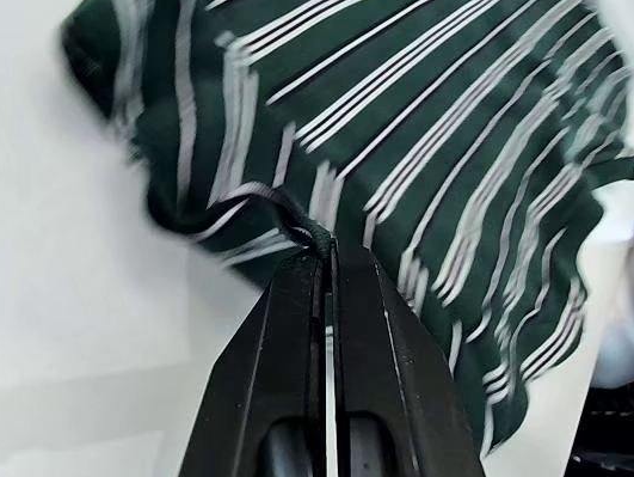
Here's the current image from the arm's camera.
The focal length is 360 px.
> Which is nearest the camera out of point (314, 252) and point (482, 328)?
point (314, 252)
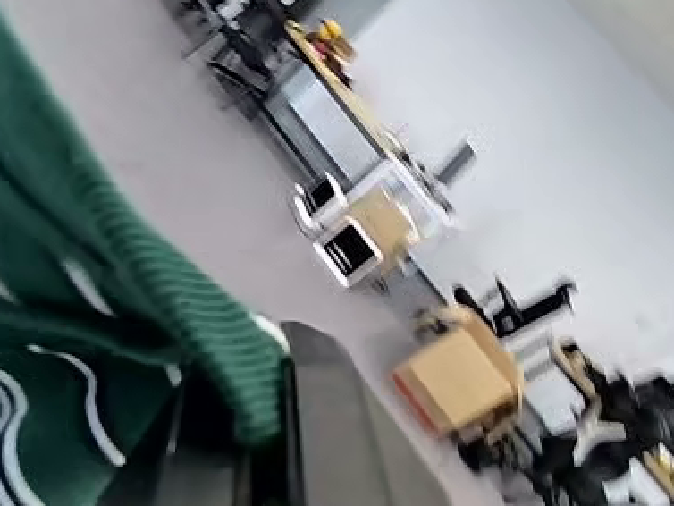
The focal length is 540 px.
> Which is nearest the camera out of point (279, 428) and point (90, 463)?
point (279, 428)
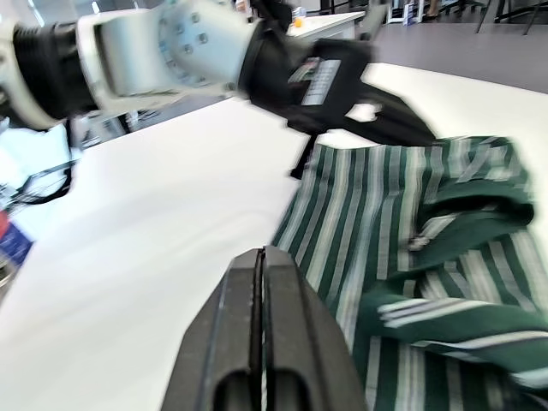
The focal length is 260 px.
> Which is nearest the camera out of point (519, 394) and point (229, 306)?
point (229, 306)
